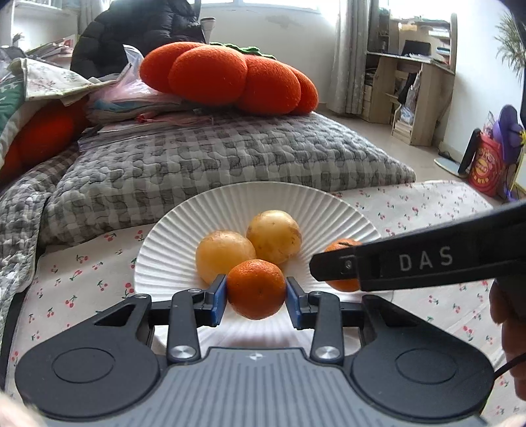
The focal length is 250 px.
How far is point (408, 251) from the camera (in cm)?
7.1
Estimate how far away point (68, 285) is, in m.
0.207
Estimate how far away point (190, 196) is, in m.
0.288
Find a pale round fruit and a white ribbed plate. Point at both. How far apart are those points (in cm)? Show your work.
Pale round fruit: pixel (223, 249), depth ≈ 18.9 cm
White ribbed plate: pixel (165, 267), depth ≈ 19.4 cm
Offset across the image ≈ 5.3 cm
Depth offset = 19.4 - 18.9 = 0.5 cm
Distance = √(offset across the image² + depth offset²) = √(5.3² + 0.5²) = 5.3 cm
